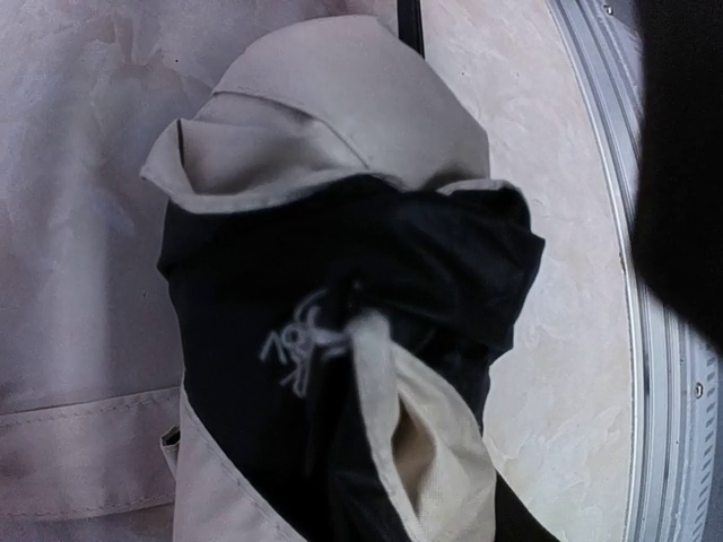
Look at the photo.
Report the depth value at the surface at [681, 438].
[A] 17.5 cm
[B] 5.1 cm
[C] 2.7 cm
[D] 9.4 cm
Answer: A
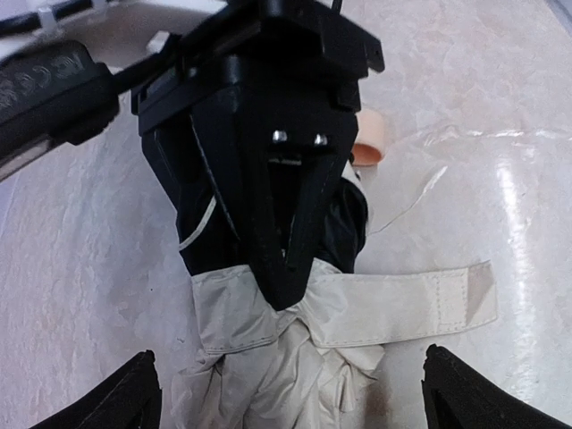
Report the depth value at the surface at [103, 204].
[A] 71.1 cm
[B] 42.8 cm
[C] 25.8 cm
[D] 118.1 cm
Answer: C
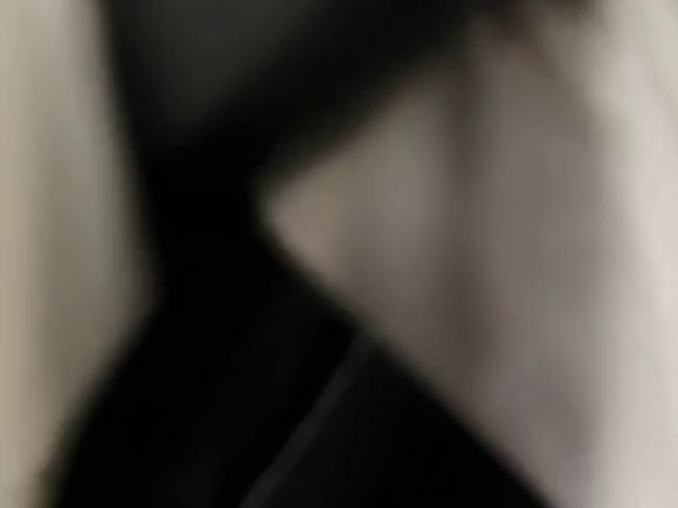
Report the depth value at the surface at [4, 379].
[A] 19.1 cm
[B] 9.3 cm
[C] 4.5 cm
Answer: B
